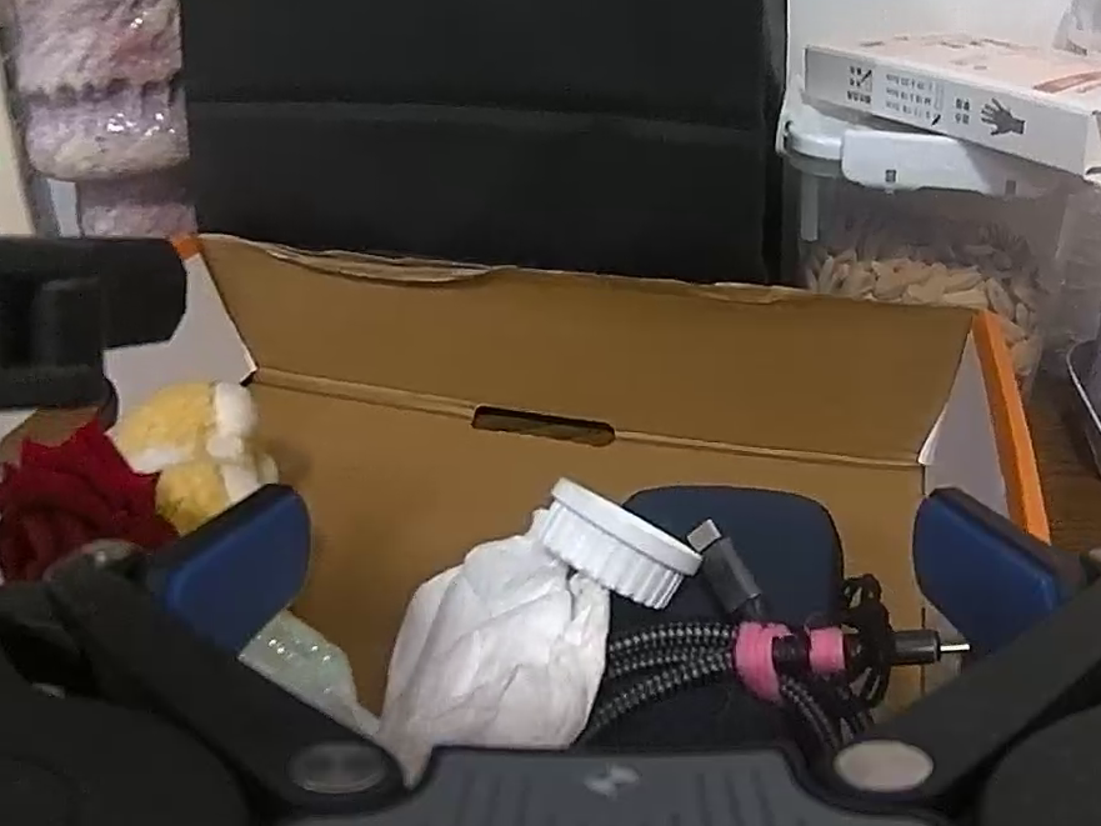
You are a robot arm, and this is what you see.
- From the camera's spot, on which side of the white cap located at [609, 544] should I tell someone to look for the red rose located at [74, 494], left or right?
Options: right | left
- left
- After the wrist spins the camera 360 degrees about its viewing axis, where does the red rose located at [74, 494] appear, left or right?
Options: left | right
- left
